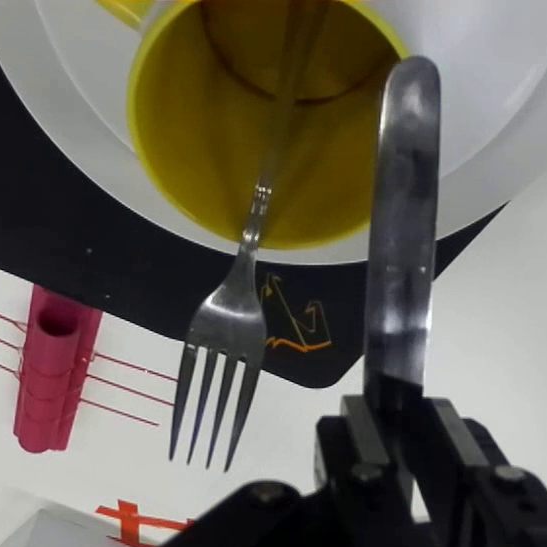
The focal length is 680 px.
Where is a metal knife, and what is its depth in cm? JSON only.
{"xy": [405, 221], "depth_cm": 15.9}
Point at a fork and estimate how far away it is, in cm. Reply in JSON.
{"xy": [231, 320], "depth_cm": 21.9}
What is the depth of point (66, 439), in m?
0.550
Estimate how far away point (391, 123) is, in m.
0.157
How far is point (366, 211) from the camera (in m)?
0.213
